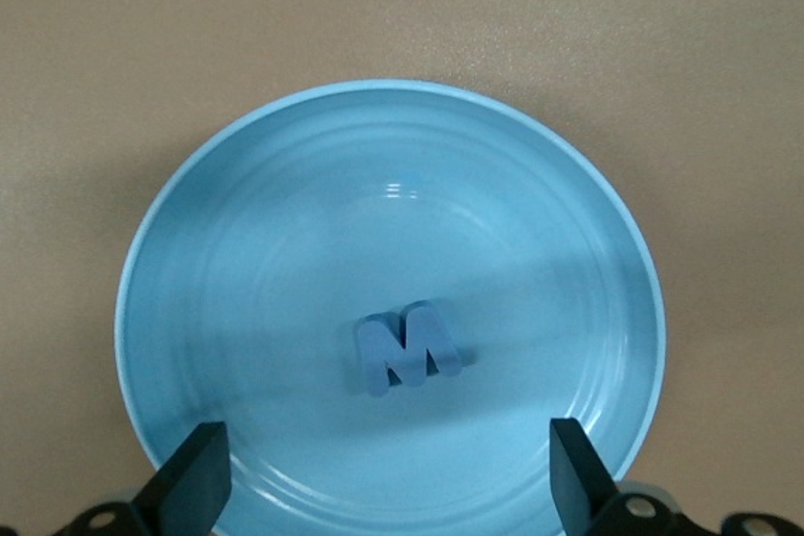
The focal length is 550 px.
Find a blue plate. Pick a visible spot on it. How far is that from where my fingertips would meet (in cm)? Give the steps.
Where the fingertips would meet: at (390, 426), depth ≈ 16.4 cm
Blue plate: at (353, 201), depth ≈ 20.3 cm
Forward = object depth - fingertip depth = 20.3 - 16.4 = 3.9 cm
Right of the fingertips ≈ -1.6 cm
Down from the fingertips ≈ -7.0 cm
Straight-line distance = sqrt(forward^2 + right^2 + down^2) = sqrt(3.9^2 + (-1.6)^2 + (-7.0)^2) = 8.2 cm
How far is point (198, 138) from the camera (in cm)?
20.4
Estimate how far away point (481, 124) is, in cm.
18.5
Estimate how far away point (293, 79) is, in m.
0.200
